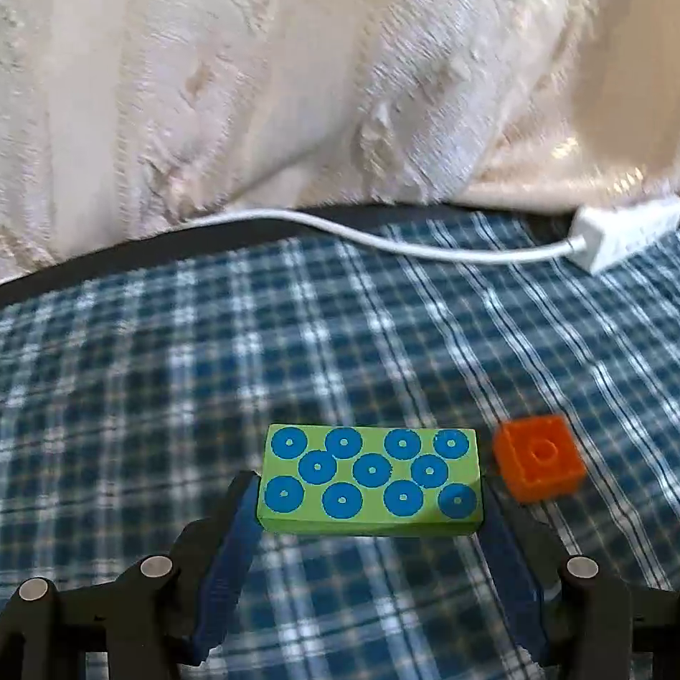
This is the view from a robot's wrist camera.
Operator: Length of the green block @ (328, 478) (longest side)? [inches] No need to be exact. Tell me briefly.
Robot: Somewhere around 2 inches.
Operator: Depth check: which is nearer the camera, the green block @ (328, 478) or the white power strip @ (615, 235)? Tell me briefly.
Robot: The green block is closest.
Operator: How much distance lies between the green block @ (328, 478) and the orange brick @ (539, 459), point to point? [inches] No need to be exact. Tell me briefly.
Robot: Looks like 4 inches.
